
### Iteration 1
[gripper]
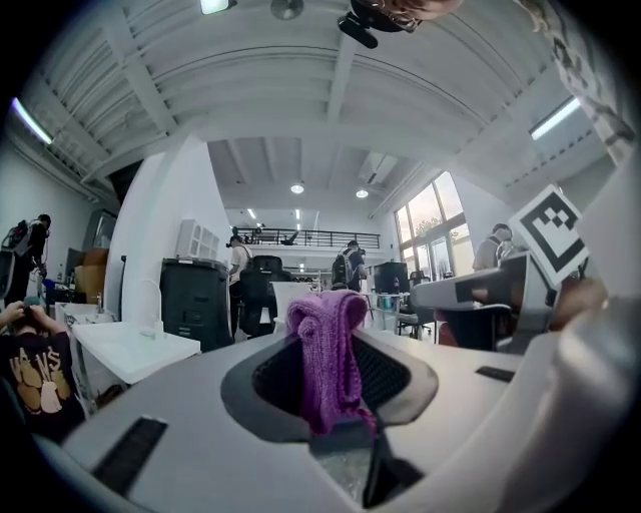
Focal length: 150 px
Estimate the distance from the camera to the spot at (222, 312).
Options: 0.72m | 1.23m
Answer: 1.23m
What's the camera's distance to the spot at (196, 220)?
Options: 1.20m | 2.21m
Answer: 2.21m
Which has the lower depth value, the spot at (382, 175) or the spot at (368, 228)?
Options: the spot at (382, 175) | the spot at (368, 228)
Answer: the spot at (382, 175)

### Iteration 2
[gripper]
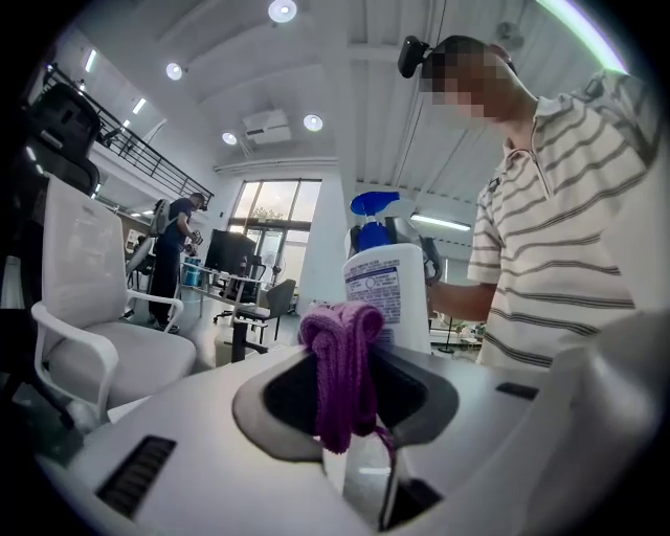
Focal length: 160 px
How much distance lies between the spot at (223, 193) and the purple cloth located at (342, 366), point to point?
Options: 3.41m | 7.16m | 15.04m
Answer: 7.16m

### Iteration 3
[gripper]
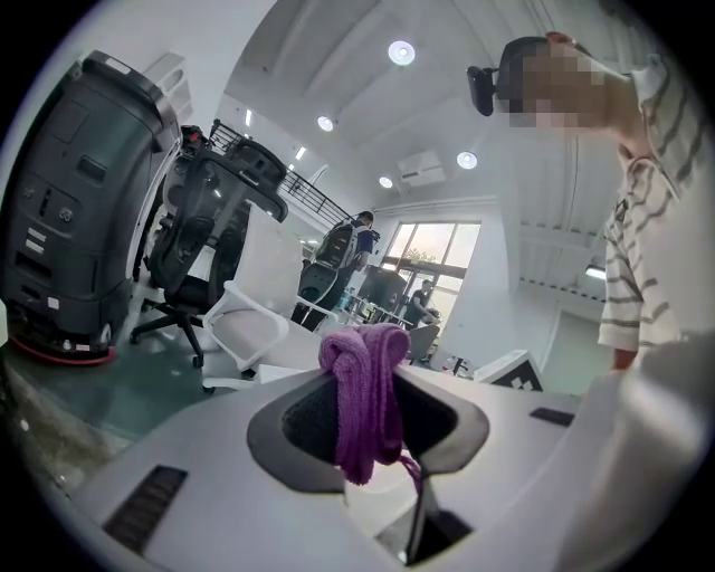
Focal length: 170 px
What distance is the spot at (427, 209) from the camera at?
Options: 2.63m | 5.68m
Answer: 5.68m
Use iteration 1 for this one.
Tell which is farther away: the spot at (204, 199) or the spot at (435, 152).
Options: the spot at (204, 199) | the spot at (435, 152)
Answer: the spot at (204, 199)

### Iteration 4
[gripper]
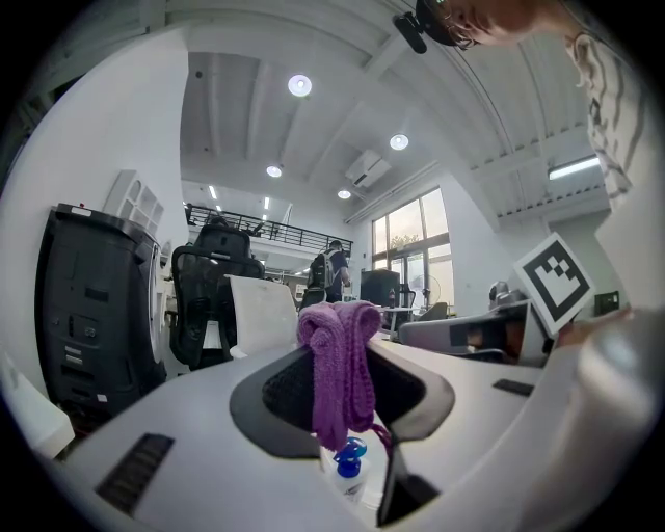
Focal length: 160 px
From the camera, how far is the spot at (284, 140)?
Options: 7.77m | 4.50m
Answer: 4.50m
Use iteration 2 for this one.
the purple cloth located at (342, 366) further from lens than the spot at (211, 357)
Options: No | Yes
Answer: No
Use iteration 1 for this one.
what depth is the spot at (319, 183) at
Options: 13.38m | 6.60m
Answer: 6.60m
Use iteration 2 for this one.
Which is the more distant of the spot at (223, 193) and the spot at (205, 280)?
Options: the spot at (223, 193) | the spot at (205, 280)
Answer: the spot at (223, 193)
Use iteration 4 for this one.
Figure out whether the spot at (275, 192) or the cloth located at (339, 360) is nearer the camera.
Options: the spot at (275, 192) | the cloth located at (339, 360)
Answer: the cloth located at (339, 360)
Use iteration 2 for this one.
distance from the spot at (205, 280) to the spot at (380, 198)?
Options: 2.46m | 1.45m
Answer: 2.46m
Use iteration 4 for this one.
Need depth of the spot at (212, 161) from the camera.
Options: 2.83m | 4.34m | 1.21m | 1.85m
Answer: 4.34m
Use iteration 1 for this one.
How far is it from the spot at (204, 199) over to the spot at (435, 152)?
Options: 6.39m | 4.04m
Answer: 4.04m
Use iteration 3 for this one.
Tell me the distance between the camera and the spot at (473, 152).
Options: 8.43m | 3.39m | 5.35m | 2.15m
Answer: 3.39m
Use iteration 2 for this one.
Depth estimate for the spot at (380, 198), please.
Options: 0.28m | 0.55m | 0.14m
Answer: 0.14m
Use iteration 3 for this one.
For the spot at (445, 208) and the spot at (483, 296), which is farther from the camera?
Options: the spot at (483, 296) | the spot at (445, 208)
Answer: the spot at (445, 208)
